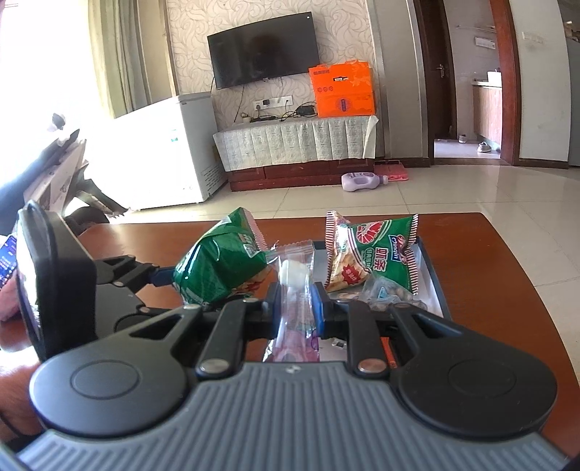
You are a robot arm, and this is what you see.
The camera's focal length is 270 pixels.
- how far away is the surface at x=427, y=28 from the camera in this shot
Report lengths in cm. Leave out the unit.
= 245.9
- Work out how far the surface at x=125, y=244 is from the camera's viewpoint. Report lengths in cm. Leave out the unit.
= 59.6
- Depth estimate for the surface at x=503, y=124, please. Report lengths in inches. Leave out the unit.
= 78.3
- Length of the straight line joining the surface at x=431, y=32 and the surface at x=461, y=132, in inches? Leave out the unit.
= 56.0
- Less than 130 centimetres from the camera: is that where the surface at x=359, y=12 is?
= no
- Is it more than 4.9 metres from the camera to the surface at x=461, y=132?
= no
